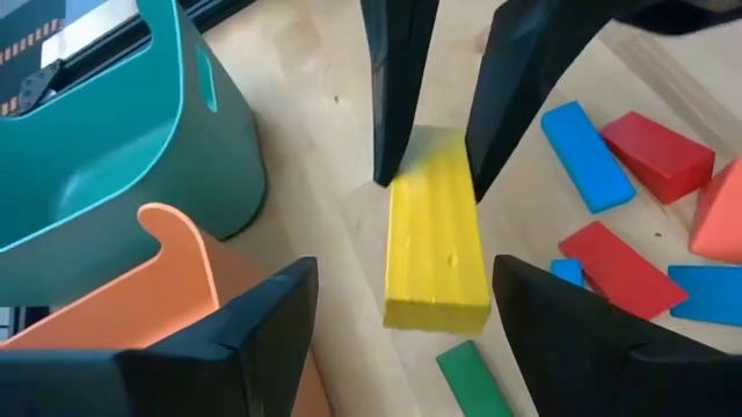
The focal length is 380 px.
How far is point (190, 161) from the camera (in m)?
0.23
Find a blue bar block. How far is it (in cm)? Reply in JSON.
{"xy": [565, 268], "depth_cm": 21.0}
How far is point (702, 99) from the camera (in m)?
0.24
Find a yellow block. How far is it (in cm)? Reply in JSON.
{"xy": [436, 299], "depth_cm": 8.0}
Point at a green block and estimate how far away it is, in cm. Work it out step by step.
Pixel: (462, 365)
Opposite edges: (454, 397), (492, 376)
Size in the image = √((492 - 454)² + (397 - 376)²) = 43 px
Real size ≈ 2.4 cm
Depth = focal length × real size / size in the image = 380 × 2.4 / 43 = 21.2 cm
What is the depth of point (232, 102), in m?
0.30
